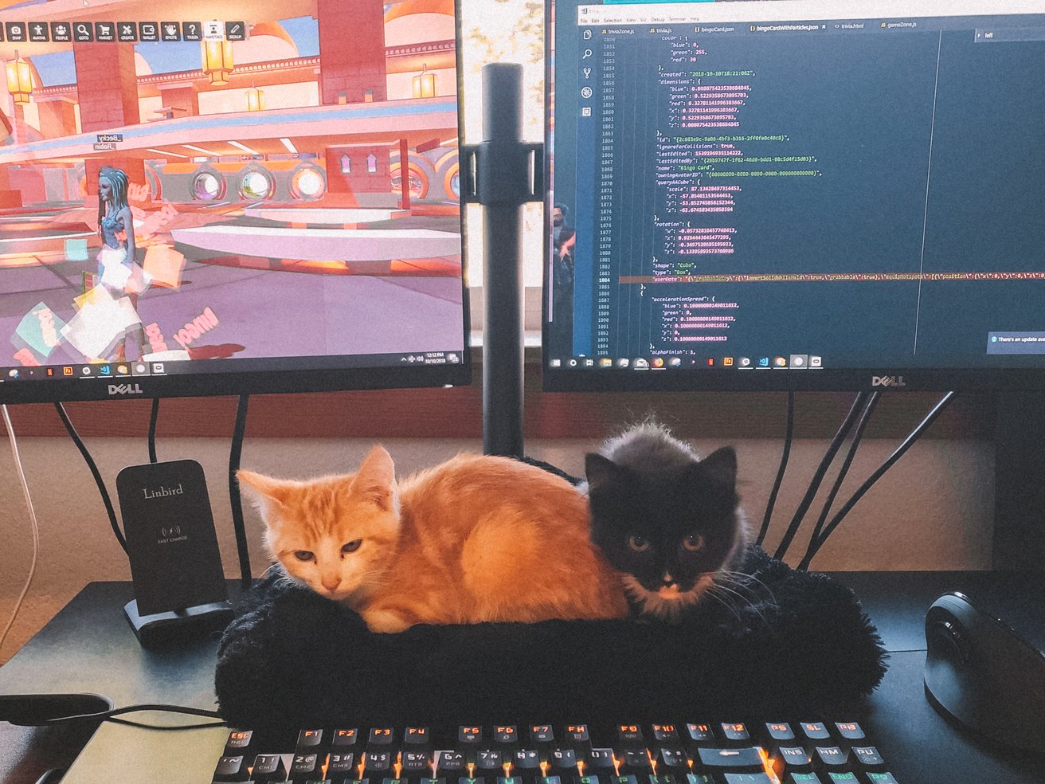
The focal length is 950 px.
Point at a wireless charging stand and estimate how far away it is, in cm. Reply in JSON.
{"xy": [171, 552], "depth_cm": 68.5}
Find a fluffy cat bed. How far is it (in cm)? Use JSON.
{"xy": [553, 664], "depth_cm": 51.6}
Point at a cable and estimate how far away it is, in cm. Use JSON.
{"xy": [34, 530], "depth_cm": 85.1}
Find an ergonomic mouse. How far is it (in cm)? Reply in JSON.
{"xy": [997, 681], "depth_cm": 53.2}
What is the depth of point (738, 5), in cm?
62.9
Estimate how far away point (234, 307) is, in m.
0.66
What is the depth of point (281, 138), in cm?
64.2
